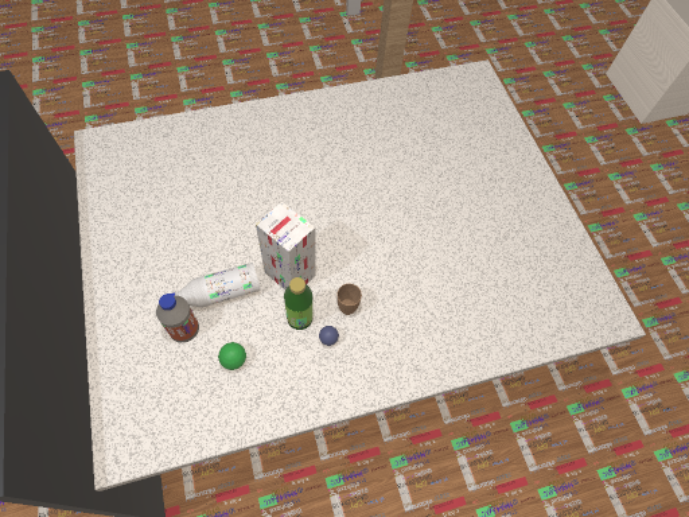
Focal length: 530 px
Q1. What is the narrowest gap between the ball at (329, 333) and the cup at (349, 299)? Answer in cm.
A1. 4.1

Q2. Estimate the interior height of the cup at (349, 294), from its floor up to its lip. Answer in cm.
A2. 6.6

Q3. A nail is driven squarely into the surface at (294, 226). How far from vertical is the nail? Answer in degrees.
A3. 0

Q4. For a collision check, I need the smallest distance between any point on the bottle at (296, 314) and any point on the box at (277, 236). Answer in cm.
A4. 2.2

